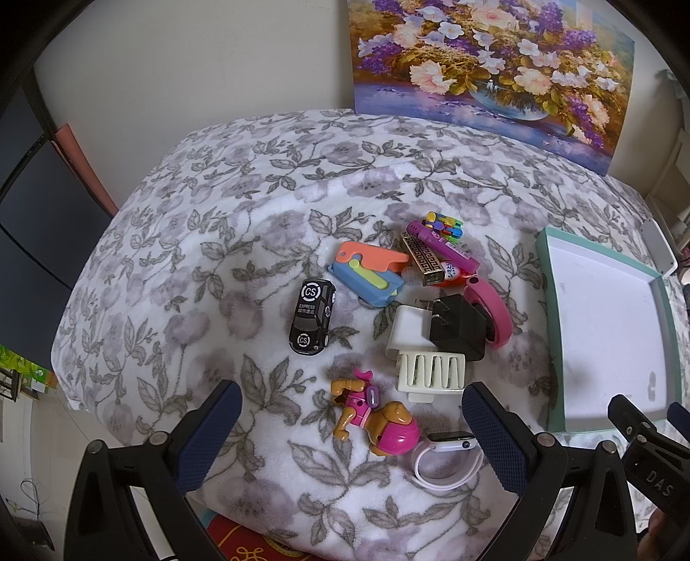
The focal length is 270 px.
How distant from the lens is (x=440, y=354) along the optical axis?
18.0cm

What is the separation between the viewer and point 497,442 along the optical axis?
0.072 m

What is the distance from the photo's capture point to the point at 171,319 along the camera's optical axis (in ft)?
0.863

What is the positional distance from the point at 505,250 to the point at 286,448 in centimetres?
30.4

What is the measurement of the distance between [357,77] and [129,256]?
1.720ft

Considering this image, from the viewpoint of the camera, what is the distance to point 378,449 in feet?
0.584

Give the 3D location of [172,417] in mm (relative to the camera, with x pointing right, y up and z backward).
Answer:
(-183, -118, -211)

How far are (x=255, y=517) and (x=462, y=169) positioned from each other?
0.481m

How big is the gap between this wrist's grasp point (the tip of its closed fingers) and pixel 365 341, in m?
0.105

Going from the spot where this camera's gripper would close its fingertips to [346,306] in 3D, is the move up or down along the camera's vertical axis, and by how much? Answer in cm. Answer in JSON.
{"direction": "up", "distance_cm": 3.2}

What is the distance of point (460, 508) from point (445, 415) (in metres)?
0.088

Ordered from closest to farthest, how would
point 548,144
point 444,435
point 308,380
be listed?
point 444,435
point 308,380
point 548,144

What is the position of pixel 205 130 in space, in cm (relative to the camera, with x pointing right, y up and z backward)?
(-38.2, 45.8, -51.4)

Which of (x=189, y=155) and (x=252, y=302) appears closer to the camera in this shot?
(x=252, y=302)

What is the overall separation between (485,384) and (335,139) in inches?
16.71

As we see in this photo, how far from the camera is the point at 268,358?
0.767 ft

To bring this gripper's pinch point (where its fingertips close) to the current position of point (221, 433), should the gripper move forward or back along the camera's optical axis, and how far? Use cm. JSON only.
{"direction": "back", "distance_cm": 4.8}

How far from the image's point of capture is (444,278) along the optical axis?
0.238m

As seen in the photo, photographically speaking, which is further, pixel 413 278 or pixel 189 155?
pixel 189 155

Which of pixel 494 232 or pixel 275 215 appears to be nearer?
pixel 494 232

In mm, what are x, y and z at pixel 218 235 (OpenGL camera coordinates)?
(-172, 89, -310)

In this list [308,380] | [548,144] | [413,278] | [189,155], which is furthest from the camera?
[189,155]

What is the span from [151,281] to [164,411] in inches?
7.34

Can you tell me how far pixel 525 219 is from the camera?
28.0 cm

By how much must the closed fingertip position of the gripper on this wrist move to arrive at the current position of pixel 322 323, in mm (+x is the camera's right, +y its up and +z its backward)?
(-23, 18, -99)

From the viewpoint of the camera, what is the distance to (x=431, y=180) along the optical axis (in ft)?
1.036

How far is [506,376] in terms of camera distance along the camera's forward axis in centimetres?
20.4
